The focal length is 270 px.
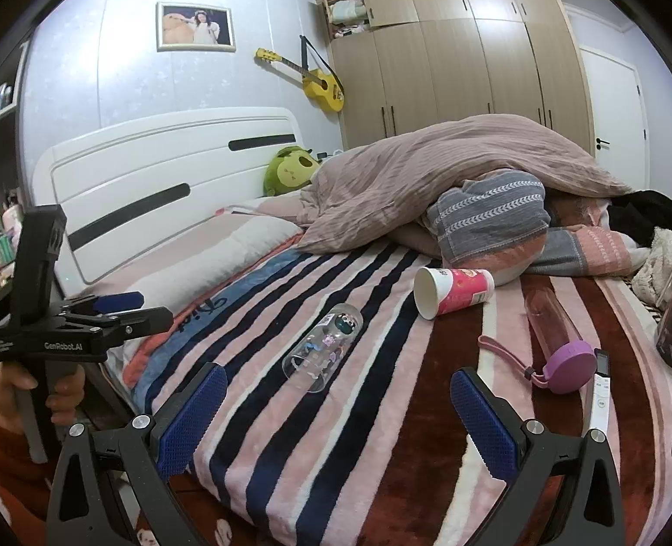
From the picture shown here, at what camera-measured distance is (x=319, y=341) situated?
0.33 m

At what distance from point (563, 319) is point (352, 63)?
240.0 cm

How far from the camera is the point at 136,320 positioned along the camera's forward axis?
0.15 meters

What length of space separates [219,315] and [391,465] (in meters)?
0.43

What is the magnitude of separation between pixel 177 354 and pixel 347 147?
2237mm

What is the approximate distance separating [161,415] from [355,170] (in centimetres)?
85.7

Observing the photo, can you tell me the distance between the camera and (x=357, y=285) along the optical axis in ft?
1.79

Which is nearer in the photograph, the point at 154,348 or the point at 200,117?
the point at 154,348

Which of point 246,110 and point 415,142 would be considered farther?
point 246,110

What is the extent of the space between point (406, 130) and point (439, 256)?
1.72m

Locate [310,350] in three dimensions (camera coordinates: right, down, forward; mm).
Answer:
(-31, 95, 319)

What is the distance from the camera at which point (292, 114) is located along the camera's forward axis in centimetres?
159.8

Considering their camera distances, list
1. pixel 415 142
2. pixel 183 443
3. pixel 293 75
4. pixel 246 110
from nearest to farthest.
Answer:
1. pixel 183 443
2. pixel 415 142
3. pixel 246 110
4. pixel 293 75

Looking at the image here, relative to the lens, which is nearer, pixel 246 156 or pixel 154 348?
pixel 154 348

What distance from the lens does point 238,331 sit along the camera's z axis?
45.4 cm

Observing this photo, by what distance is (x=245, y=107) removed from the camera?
3.728 feet

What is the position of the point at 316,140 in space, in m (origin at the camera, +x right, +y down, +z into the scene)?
(-0.150, -1.011, 1.855)

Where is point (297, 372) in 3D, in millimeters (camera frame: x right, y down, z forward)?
(-49, 126, 321)

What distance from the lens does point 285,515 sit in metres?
0.18

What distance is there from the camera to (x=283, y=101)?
149.9 cm

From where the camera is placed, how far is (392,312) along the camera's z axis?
438 millimetres

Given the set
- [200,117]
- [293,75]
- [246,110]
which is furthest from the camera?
[293,75]

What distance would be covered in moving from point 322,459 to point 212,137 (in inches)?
48.44
